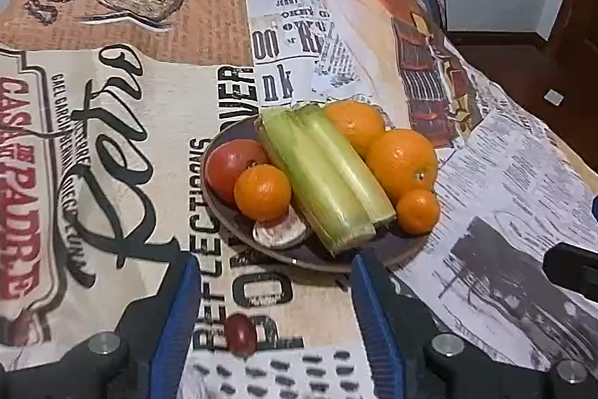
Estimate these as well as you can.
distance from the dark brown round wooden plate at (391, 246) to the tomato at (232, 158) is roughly 0.131 metres
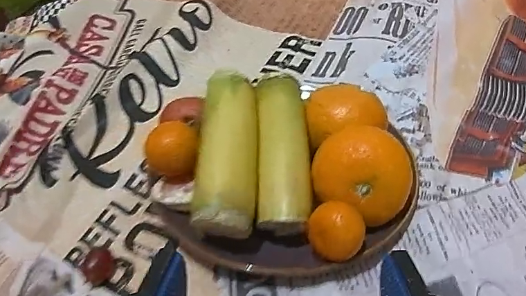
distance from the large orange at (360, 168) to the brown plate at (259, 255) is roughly 0.078 metres
